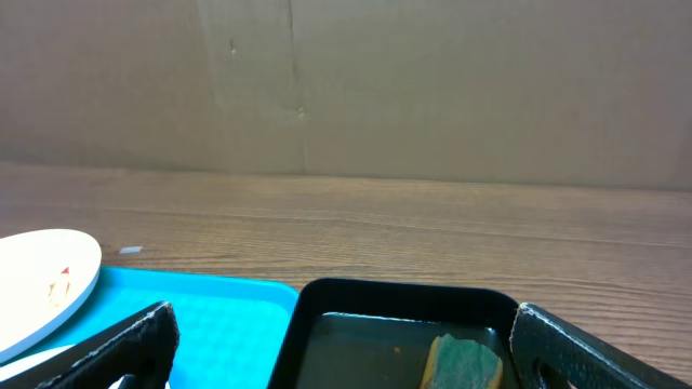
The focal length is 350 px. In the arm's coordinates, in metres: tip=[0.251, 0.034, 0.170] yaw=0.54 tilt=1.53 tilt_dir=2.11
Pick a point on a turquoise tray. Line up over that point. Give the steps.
Turquoise tray: at (234, 311)
Going straight down, the gripper lands: below the picture
Offset right in the picture ≈ -0.114 m
Offset up in the picture ≈ 0.189 m
Picture right, in the arm's axes = (cos(yaw), sin(yaw)) = (cos(0.54), sin(0.54)) = (0.858, 0.514)
Picture up, in the arm's axes = (-sin(yaw), cos(yaw)) = (-0.514, 0.858)
Move = offset right × picture right + offset up × picture up = -0.114 × (0.858, 0.514) + 0.189 × (-0.514, 0.858) = (-0.195, 0.104) m
Goal = tip + move = (0.251, 0.034) + (-0.195, 0.104) = (0.056, 0.138) m
Distance to move = √((-0.195)² + 0.104²) = 0.221 m
Lined up before moving (within 0.02 m)? 0.221 ≥ 0.02, so no
